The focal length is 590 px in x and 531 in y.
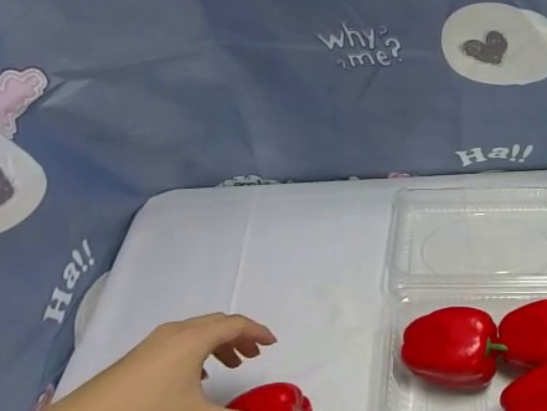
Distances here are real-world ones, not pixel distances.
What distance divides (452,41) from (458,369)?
347mm

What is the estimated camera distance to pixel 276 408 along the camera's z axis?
536mm

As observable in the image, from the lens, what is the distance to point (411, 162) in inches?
29.71

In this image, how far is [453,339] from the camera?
1.757 feet

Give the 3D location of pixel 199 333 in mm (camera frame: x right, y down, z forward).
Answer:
(-49, 102, 478)

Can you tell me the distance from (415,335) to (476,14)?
343 millimetres

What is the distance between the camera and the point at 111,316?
2.385 feet

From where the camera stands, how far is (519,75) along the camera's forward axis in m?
0.574

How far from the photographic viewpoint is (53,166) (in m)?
0.661

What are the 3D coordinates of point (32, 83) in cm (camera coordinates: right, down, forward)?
(-21.7, -12.9, 62.3)

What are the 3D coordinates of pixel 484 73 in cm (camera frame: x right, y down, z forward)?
(21.8, -15.2, 58.7)

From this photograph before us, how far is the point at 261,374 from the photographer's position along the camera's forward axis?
62.8cm

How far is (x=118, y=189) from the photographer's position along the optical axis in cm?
77.9

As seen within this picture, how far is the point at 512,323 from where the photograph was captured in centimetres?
54.5
